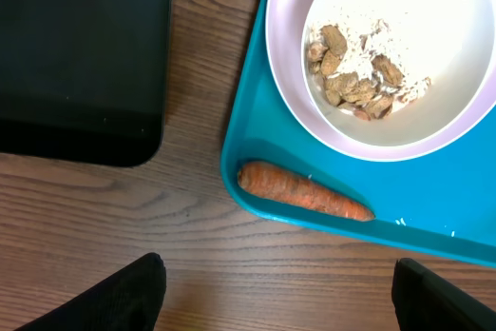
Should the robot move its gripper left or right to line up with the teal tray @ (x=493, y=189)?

right

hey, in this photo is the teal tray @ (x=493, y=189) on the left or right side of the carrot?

right

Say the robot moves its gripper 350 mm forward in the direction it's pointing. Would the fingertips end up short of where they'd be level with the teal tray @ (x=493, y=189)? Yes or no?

No

